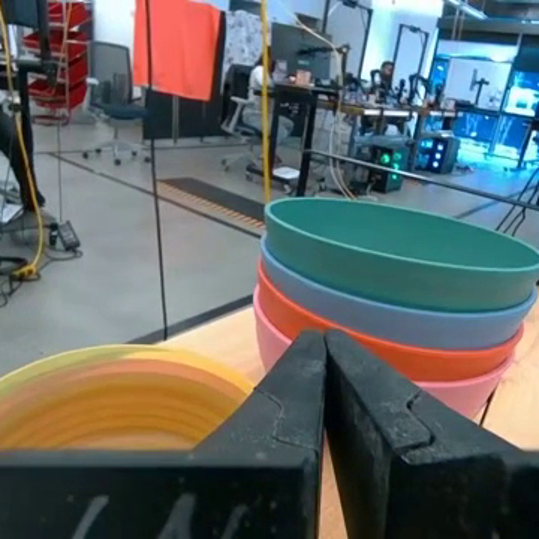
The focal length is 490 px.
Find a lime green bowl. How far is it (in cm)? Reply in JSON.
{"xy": [391, 237], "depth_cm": 33.8}
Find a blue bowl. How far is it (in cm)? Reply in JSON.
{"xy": [421, 328], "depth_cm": 21.6}
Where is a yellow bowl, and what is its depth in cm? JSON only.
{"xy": [102, 397], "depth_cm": 22.0}
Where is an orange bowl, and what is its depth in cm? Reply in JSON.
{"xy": [424, 364], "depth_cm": 22.1}
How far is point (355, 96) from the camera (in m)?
4.479
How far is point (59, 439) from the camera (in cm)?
21.2
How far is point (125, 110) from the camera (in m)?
4.574
